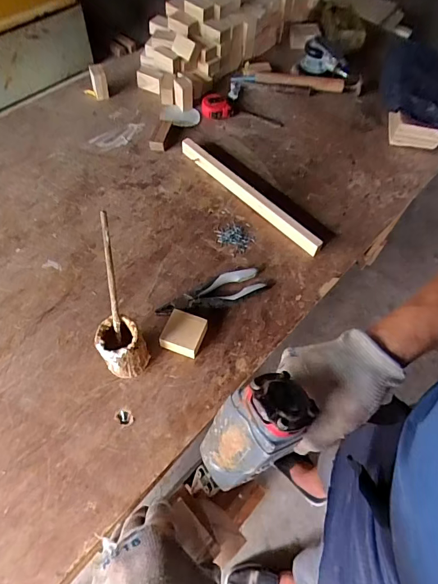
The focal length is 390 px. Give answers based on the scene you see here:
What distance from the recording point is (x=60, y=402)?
0.58m

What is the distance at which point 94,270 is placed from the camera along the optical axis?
0.70 m

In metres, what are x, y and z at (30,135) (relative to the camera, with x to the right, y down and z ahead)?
(-0.411, -0.341, 0.849)

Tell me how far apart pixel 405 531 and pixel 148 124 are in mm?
840

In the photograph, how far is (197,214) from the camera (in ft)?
2.53

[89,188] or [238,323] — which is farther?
[89,188]

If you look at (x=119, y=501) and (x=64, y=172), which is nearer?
(x=119, y=501)

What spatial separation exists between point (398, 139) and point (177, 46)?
1.703ft

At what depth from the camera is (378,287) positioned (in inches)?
57.00

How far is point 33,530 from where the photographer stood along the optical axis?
50.0 centimetres

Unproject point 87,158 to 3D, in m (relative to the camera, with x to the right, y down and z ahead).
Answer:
(-0.276, -0.282, 0.822)

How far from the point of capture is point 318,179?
0.81 meters

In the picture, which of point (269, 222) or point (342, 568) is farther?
point (269, 222)

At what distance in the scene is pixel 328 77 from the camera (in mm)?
868

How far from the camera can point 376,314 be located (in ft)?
4.69

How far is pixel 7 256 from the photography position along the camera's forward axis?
706mm

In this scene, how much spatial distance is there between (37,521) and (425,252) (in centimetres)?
151.1

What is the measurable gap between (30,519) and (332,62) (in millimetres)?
996

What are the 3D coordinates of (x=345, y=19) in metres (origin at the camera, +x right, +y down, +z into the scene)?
(0.297, -0.640, 0.916)

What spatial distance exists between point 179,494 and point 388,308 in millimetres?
1230

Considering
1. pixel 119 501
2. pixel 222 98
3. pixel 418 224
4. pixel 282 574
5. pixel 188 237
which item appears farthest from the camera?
pixel 418 224

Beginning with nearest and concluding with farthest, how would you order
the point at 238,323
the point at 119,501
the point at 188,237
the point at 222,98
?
the point at 119,501
the point at 238,323
the point at 188,237
the point at 222,98

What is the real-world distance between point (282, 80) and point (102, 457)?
845 millimetres
